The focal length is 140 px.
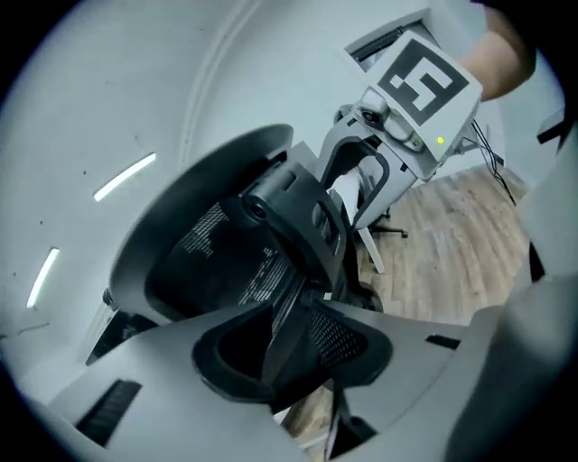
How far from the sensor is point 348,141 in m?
0.120

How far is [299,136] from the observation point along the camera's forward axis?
1685 mm

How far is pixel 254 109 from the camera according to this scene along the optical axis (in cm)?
158.0

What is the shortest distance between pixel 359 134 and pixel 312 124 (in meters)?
1.938

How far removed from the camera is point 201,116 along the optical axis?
6.162 ft

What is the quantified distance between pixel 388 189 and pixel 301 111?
6.645 feet

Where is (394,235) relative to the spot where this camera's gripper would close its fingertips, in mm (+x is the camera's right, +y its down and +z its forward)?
(1072, -19, 1083)

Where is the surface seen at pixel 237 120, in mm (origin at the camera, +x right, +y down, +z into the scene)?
(-846, -1844, 1780)

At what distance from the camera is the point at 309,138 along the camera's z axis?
1.653 meters

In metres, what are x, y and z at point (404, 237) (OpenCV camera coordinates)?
(1.124, 0.051, 1.095)

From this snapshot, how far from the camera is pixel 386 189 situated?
0.104 m

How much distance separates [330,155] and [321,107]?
189.4 centimetres

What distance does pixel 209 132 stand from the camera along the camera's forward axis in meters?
2.092

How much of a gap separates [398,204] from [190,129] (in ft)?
11.633

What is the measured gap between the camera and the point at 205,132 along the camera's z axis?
2.117 metres

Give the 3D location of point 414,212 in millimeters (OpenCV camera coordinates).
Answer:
(1384, -221, 1171)

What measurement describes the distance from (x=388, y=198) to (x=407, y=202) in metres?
1.859

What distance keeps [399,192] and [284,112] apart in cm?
213.1

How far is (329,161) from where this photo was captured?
0.142m
